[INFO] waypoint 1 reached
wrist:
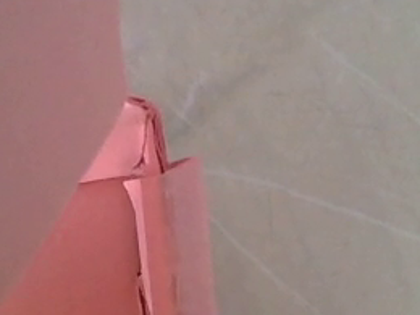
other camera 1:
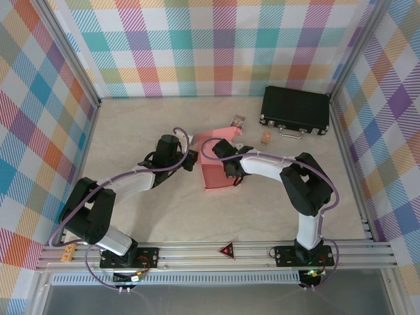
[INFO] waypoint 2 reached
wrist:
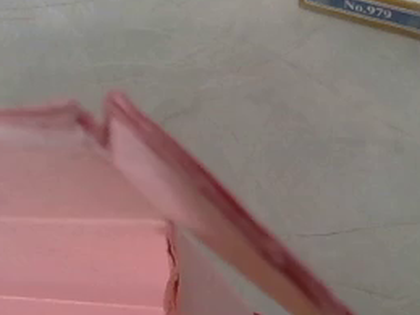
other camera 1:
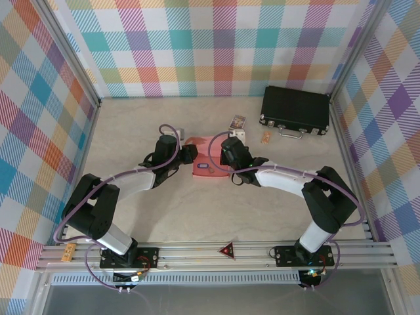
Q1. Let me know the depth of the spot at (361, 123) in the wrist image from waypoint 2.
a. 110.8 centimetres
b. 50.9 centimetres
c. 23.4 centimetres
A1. c

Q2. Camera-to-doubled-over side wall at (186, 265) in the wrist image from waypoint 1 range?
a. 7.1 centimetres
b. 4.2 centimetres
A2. a

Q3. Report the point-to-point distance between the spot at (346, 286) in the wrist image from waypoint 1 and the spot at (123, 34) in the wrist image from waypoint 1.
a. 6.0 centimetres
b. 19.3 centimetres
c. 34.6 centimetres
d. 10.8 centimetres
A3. a

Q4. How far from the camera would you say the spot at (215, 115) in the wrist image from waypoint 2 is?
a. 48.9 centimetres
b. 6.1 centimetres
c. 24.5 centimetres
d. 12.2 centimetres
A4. c

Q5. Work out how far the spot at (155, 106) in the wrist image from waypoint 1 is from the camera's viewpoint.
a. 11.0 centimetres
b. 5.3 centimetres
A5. a

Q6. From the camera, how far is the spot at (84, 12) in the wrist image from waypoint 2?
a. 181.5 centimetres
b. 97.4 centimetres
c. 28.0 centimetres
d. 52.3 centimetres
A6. c

